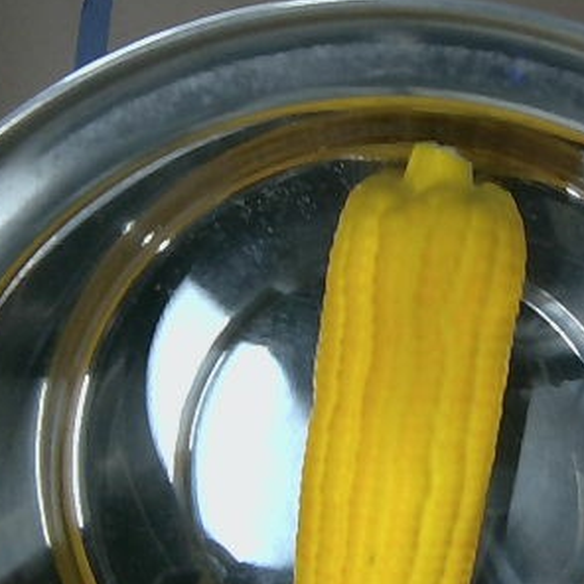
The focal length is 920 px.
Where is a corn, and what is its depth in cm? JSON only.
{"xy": [427, 257], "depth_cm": 20.8}
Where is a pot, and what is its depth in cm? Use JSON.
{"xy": [60, 403], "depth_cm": 24.1}
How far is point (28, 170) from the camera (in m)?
0.177
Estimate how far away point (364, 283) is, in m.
0.209
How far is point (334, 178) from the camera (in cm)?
24.4
